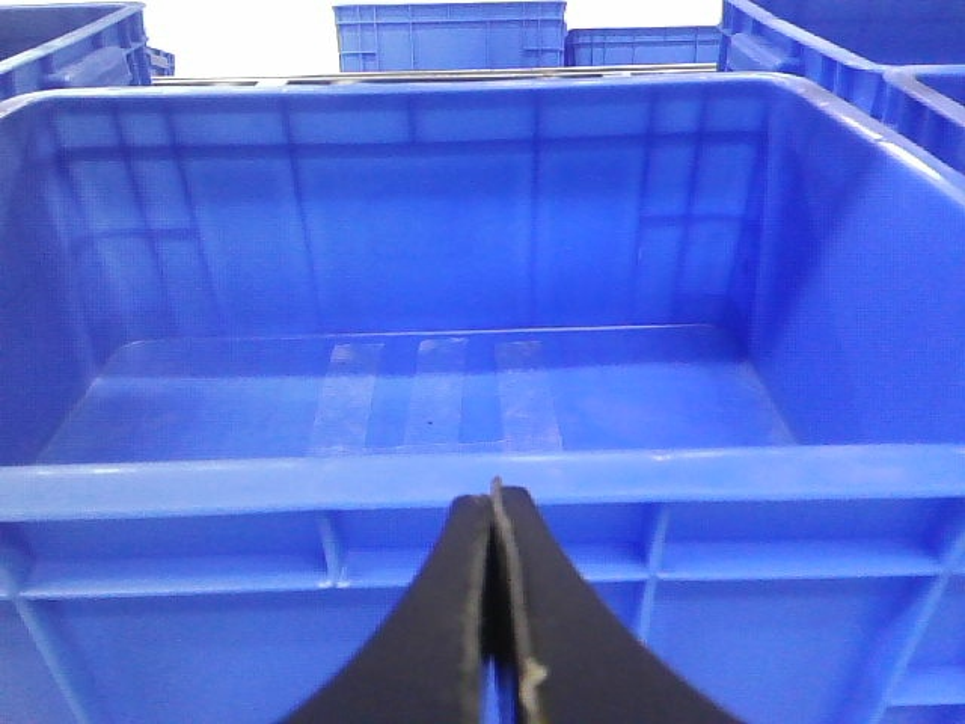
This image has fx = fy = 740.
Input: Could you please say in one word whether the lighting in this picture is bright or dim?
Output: Bright
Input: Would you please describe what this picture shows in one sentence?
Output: A black gripper points towards an empty blue plastic crate, with more blue crates visible in the background.
Input: How far is the blue box @ [845, 302] from the end of the gripper fingers? Give it in cm. Answer in a sentence.
Output: That's about 25.9 centimeters.
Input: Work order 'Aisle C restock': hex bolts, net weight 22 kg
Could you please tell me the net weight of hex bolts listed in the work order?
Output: The listed net weight is 22 kg.
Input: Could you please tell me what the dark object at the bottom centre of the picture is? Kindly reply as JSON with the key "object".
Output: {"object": "gripper fingers"}
